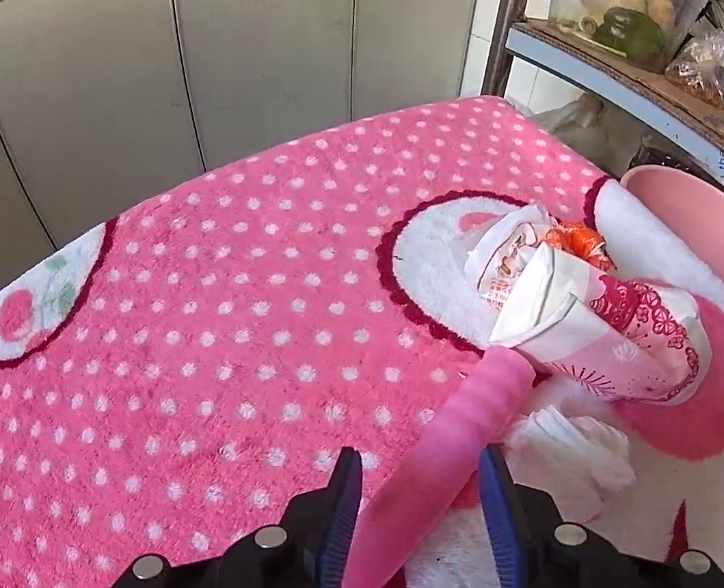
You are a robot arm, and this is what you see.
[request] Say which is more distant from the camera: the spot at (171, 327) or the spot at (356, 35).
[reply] The spot at (356, 35).
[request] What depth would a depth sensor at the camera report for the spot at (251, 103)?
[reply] About 871 mm.
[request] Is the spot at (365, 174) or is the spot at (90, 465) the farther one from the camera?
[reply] The spot at (365, 174).
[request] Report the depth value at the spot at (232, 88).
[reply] About 817 mm.
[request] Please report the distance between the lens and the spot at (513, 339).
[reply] About 145 mm.
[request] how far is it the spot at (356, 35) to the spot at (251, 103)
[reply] About 293 mm.
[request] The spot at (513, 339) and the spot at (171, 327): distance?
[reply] About 145 mm.
